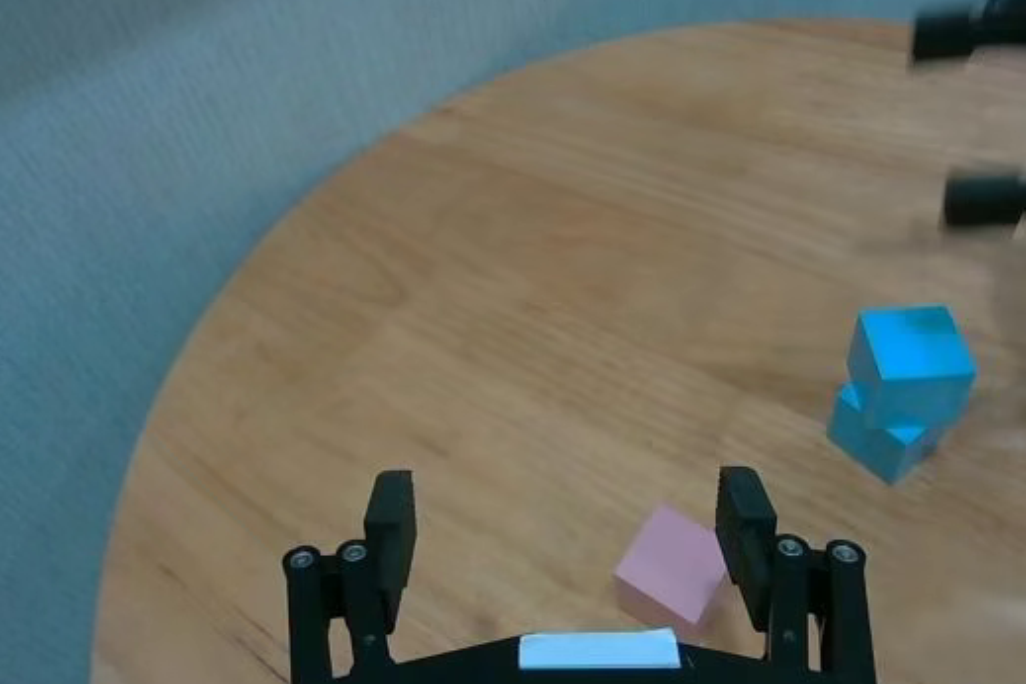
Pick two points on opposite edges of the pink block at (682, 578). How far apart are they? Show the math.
Actual span ≈ 3.2 cm
Opposite edges: (627, 549), (718, 597)
Span in the image = √((718 − 627)² + (597 − 549)²) = 103 px
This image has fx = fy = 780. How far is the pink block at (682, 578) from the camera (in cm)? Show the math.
Distance = focal length × actual span ÷ span in the image = 780 × 3.2 ÷ 103 = 24.2 cm
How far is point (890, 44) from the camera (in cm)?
47.7
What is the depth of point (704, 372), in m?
0.34
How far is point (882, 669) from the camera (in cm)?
24.9
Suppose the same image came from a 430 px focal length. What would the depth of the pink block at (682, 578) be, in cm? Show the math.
Distance = focal length × actual span ÷ span in the image = 430 × 3.2 ÷ 103 = 13.4 cm
